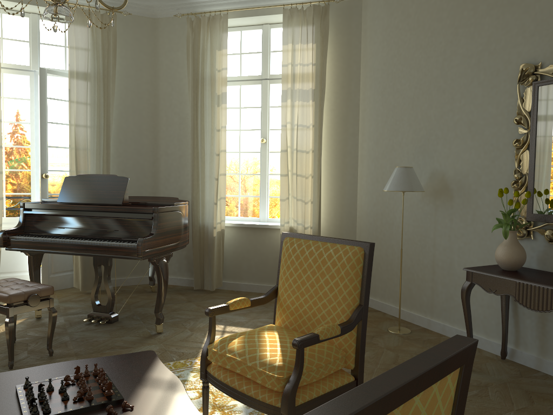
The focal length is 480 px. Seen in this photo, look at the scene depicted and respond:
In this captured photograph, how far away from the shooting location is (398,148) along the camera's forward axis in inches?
196

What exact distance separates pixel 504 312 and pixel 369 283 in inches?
74.5

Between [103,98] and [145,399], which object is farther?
[103,98]

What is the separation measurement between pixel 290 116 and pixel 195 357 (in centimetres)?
305

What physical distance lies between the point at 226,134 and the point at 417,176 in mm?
2466

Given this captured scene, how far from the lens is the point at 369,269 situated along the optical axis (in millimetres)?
2509

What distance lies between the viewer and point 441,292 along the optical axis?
4.49 meters

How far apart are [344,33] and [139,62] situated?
2.64 metres

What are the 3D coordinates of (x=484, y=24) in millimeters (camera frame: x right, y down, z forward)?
(1755, -1541, 4037)

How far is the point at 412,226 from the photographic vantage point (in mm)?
4814

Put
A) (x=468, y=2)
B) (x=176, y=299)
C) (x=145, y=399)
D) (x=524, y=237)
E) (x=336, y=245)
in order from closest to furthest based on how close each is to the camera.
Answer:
(x=145, y=399)
(x=336, y=245)
(x=524, y=237)
(x=468, y=2)
(x=176, y=299)

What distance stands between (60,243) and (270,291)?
2.29 metres

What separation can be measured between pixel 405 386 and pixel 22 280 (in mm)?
3866

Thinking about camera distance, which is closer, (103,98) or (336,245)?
(336,245)

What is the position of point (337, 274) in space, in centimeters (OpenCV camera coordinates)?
(33, 36, 258)

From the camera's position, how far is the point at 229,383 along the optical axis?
94.2 inches

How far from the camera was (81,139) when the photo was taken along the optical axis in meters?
5.72

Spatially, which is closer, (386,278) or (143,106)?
(386,278)

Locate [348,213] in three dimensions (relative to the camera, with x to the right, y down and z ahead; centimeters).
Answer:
(84, 7, 564)

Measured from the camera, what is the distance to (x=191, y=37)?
5.90 m

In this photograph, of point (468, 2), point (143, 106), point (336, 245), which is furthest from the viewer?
point (143, 106)

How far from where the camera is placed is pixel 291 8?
5533 mm

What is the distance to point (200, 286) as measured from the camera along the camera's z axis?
6.03 m
